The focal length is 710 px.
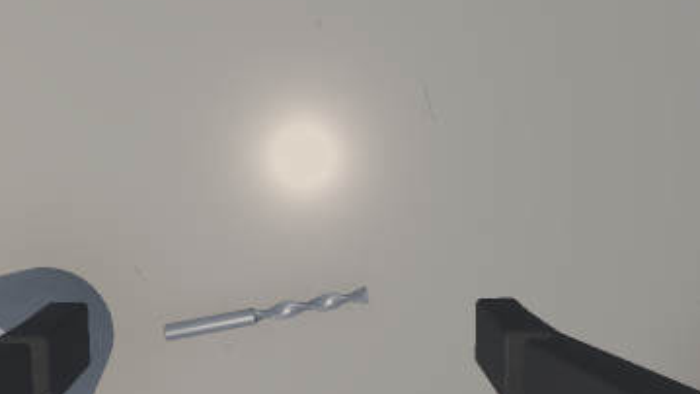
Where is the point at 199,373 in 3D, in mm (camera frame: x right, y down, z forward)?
(-57, 67, 268)

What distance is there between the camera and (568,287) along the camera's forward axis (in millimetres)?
270

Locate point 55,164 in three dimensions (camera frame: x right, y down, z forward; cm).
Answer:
(-10.8, -1.2, 25.5)

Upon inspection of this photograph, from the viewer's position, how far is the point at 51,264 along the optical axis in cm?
26.0

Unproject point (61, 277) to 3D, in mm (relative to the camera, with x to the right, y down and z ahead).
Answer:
(-102, 29, 246)

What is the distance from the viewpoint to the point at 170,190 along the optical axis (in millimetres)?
259

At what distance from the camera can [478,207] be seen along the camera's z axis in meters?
0.265

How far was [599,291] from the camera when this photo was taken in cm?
27.1

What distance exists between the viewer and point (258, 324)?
0.266 m

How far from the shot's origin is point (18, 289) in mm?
211

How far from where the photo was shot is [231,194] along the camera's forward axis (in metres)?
0.260

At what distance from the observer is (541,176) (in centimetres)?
26.5
